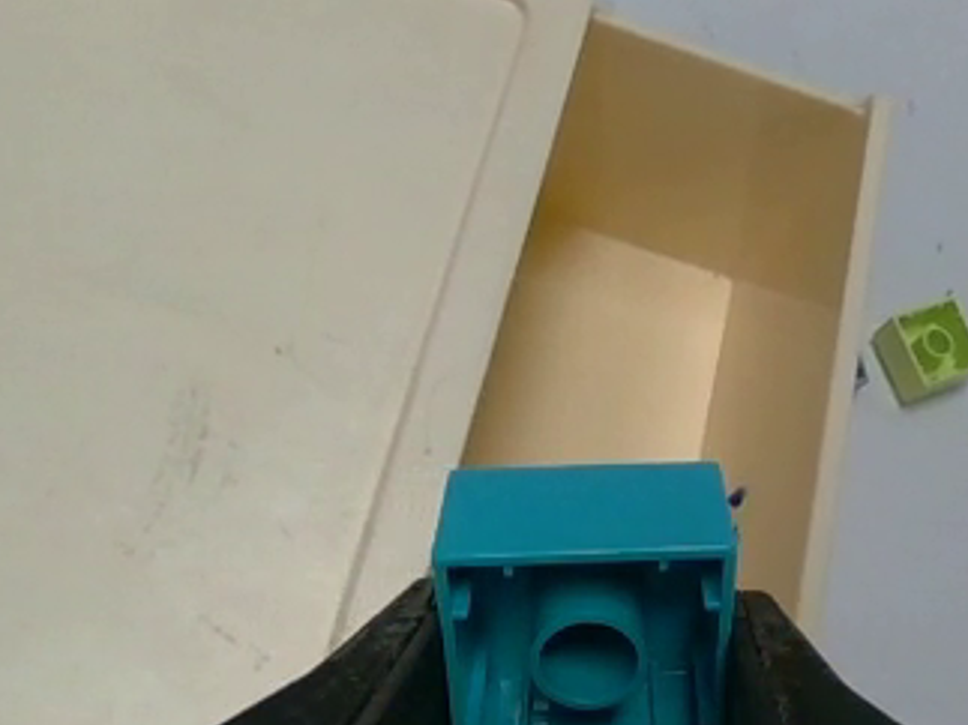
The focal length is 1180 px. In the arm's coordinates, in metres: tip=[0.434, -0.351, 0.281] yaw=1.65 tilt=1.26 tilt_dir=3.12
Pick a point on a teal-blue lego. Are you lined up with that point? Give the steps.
Teal-blue lego: pixel (582, 576)
Going straight down, the gripper lands at: (594, 614)
Error right in the image ≈ -0.005 m
Error up in the image ≈ -0.001 m
Image right, in the arm's axes = (cos(yaw), sin(yaw)) = (cos(1.65), sin(1.65)) = (-0.079, 0.997)
Image up, in the arm's axes = (-sin(yaw), cos(yaw)) = (-0.997, -0.079)
Move = error right × image right + error up × image up = -0.005 × (-0.079, 0.997) + (-0.001) × (-0.997, -0.079) = (0.001, -0.005) m
Goal = tip + move = (0.434, -0.351) + (0.001, -0.005) = (0.435, -0.356) m
Length of the move = √(0.001² + (-0.005)²) = 0.005 m
Lined up (within 0.02 m)? 0.005 < 0.02, so yes
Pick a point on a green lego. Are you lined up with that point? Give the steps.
Green lego: pixel (930, 352)
Going straight down, the gripper lands at: (594, 614)
Error right in the image ≈ 0.190 m
Error up in the image ≈ 0.174 m
Image right, in the arm's axes = (cos(yaw), sin(yaw)) = (cos(1.65), sin(1.65)) = (-0.079, 0.997)
Image up, in the arm's axes = (-sin(yaw), cos(yaw)) = (-0.997, -0.079)
Move = error right × image right + error up × image up = 0.190 × (-0.079, 0.997) + 0.174 × (-0.997, -0.079) = (-0.188, 0.176) m
Goal = tip + move = (0.434, -0.351) + (-0.188, 0.176) = (0.246, -0.175) m
Length of the move = √((-0.188)² + 0.176²) = 0.258 m
Lined up (within 0.02 m)? 0.258 ≥ 0.02, so no
